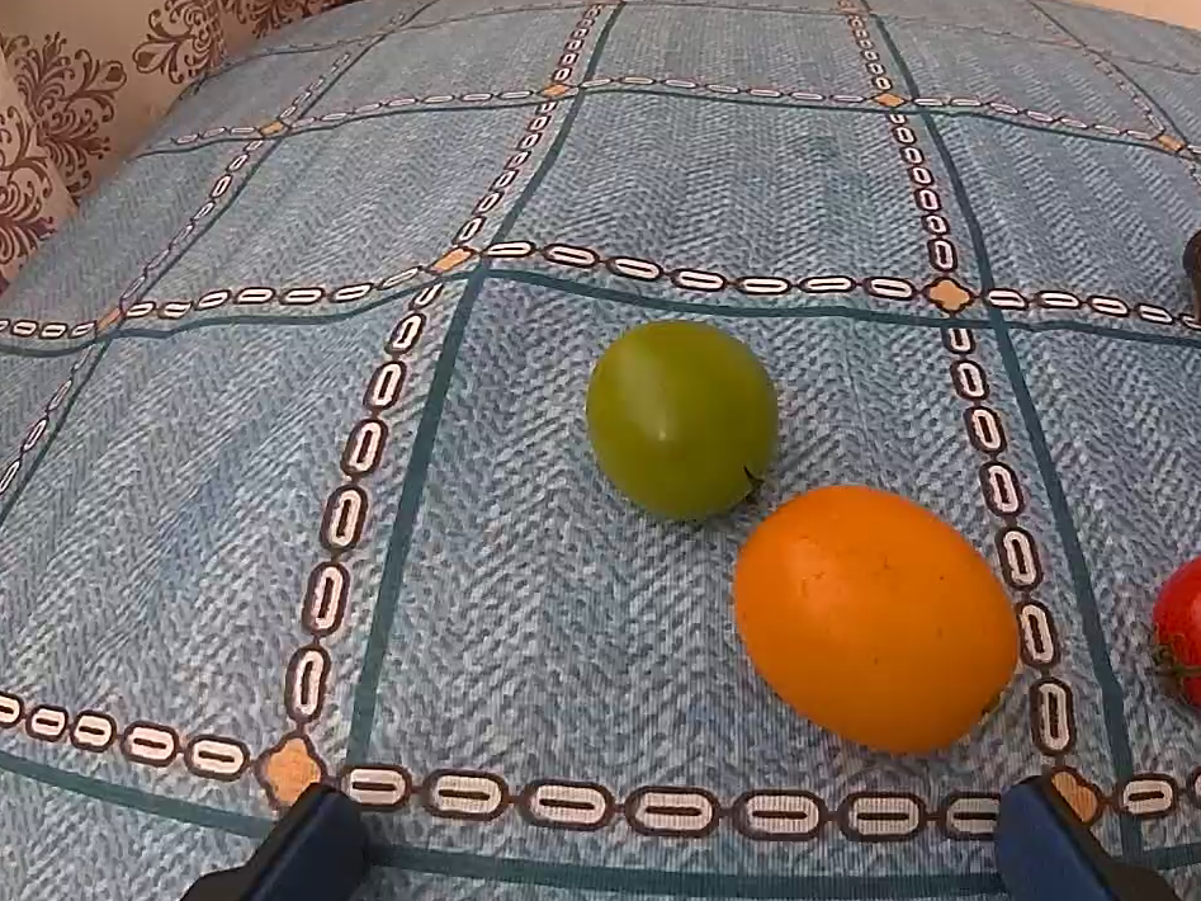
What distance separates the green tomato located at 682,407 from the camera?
Around 0.12 m.

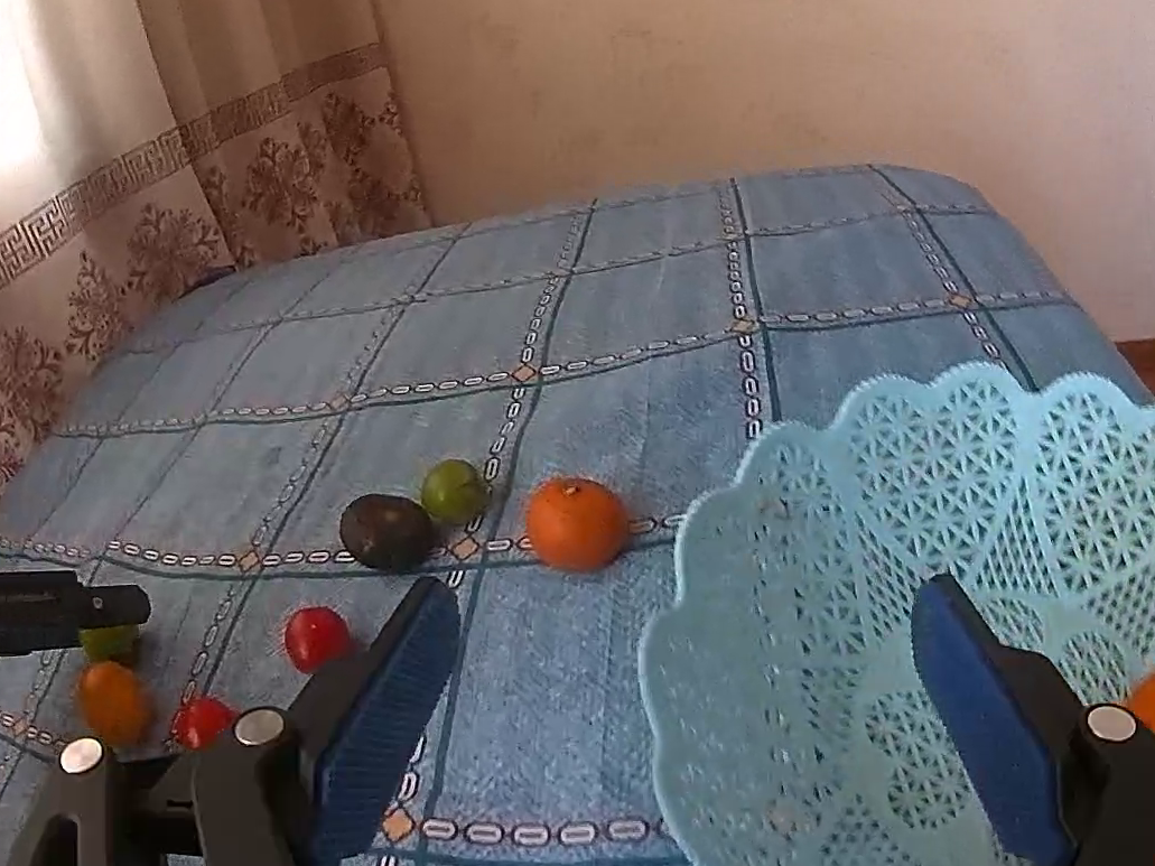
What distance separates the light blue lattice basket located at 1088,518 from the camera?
Around 0.21 m.

